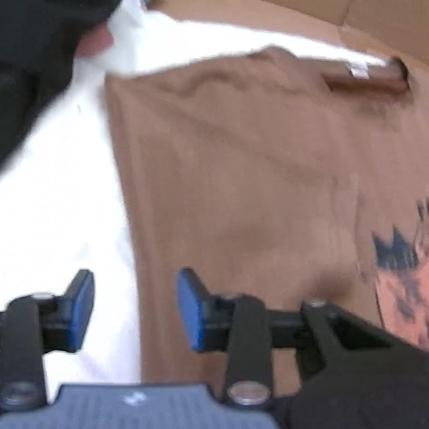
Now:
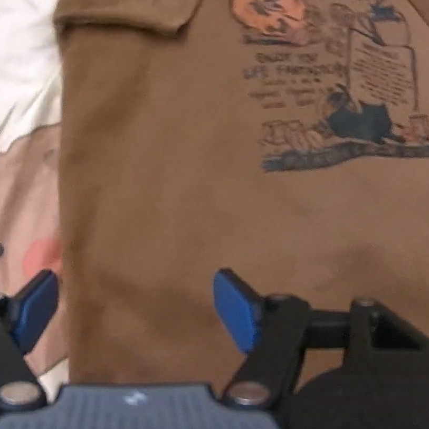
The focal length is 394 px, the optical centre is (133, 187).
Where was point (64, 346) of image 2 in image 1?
out of view
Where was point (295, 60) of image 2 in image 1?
out of view
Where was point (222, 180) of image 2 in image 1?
out of view
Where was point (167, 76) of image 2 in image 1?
out of view
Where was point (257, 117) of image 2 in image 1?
out of view
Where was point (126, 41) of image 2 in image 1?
hidden
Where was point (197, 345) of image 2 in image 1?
out of view
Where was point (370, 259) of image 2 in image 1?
out of view
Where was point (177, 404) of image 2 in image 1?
on the gripper
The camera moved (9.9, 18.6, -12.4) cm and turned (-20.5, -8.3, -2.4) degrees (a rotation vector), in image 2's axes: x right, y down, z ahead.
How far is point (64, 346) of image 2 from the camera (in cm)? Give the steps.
Match in image 1: out of view, so can't triangulate
Depth by eye ≈ 26.3 cm
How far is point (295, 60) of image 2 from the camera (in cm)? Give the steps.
Match in image 1: out of view, so can't triangulate
Depth by eye ≈ 31.1 cm
